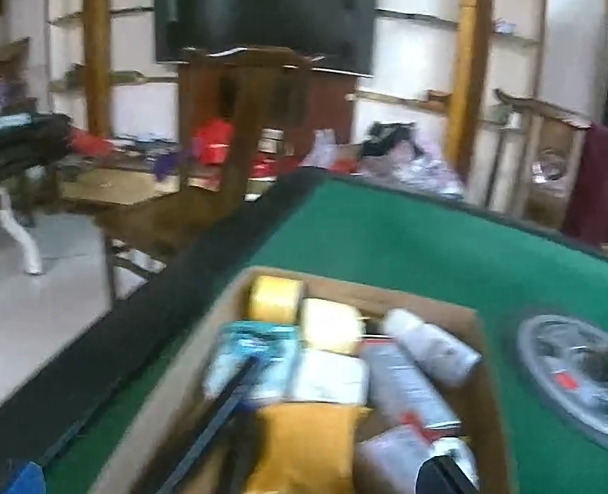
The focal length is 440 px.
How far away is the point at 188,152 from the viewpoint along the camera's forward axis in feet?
3.109

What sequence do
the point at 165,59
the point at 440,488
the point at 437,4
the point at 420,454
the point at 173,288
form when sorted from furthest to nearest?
1. the point at 165,59
2. the point at 437,4
3. the point at 173,288
4. the point at 420,454
5. the point at 440,488

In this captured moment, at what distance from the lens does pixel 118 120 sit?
2645 millimetres

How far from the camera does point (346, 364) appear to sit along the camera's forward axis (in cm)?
27.9

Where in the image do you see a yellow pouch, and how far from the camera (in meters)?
[307, 446], 0.202 meters

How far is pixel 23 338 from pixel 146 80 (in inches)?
70.72

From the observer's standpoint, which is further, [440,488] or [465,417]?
[465,417]

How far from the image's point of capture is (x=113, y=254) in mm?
1232

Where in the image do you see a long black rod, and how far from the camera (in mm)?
(189, 446), 209 mm

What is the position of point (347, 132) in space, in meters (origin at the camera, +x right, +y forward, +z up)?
(0.247, 2.324, 0.624)

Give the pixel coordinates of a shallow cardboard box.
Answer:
[497, 396]

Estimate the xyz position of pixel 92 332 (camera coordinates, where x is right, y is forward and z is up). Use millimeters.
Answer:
(-168, 315, -64)

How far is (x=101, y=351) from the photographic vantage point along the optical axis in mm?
297

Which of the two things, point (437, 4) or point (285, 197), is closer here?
point (285, 197)

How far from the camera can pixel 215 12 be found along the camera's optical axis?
2117 mm

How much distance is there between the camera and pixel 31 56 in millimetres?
2522

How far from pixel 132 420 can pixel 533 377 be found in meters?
0.329

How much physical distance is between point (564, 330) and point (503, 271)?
0.428 ft

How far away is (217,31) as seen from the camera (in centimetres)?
216.5

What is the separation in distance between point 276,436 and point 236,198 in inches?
37.61
